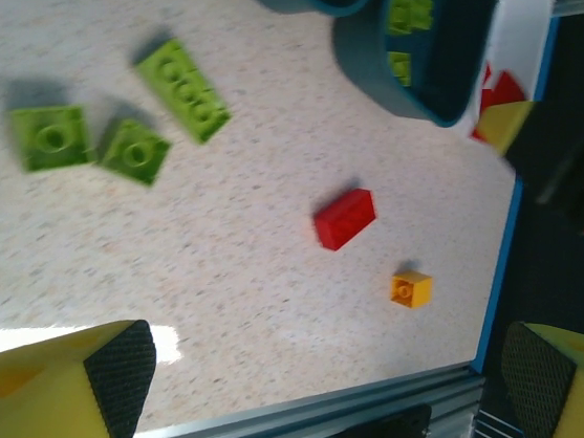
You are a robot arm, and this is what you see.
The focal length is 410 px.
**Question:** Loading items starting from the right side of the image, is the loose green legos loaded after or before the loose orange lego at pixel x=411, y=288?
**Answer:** after

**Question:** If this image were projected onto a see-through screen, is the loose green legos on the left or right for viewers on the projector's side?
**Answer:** left

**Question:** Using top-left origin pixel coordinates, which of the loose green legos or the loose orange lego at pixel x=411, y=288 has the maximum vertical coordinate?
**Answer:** the loose orange lego

